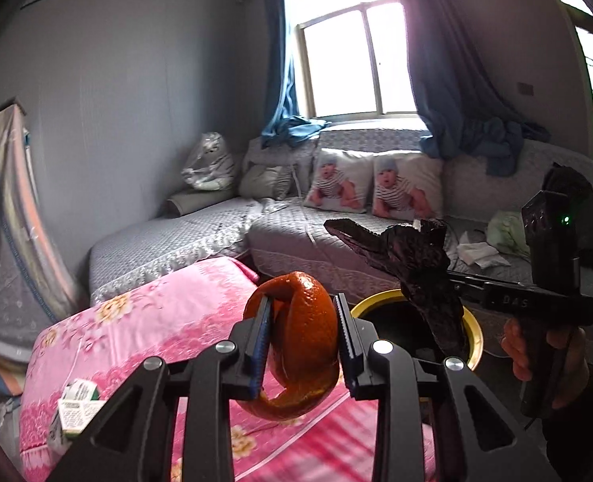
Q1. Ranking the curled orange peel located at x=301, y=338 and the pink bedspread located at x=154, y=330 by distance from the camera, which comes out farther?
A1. pink bedspread

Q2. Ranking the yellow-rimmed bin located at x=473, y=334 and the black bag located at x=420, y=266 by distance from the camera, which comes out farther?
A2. yellow-rimmed bin

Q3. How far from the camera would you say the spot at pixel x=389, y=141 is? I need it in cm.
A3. 130.8

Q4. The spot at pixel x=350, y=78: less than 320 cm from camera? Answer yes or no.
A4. yes

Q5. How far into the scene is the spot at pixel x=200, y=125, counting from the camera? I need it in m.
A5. 1.939

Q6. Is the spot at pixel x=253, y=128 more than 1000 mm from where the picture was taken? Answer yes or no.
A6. yes

